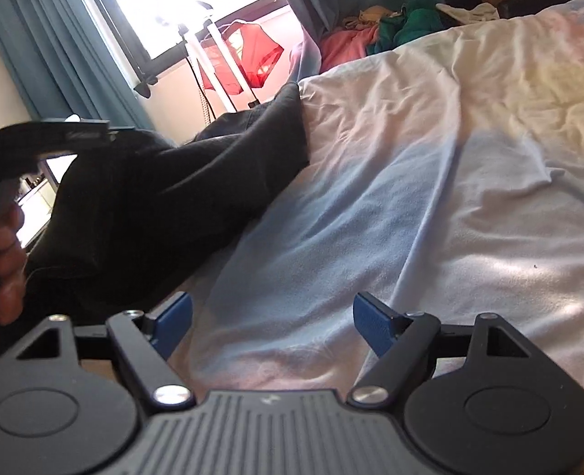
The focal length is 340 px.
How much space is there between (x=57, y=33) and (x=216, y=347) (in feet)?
6.954

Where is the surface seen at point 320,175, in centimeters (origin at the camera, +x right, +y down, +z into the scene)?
(3.4, -7.1, 38.7)

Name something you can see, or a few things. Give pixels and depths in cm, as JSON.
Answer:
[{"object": "bed", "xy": [472, 126], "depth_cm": 32.2}]

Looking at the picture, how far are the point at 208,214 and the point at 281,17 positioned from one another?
146.3 cm

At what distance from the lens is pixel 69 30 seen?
136.0 cm

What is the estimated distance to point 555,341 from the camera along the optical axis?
0.135 meters

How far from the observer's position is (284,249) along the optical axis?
306mm

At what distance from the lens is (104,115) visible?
1661mm

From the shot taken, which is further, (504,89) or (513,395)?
(504,89)

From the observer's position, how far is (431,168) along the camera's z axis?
11.65 inches

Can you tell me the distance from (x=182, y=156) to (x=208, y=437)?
345mm

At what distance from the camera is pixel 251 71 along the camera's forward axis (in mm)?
1310

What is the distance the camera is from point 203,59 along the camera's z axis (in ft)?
3.614

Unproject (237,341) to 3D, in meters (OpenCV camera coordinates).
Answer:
(-0.039, 0.075, 0.235)

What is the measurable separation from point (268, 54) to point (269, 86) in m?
0.162

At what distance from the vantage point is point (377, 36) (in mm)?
1127

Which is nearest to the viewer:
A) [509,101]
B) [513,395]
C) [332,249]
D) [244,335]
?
[513,395]

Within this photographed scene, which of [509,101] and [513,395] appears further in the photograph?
[509,101]
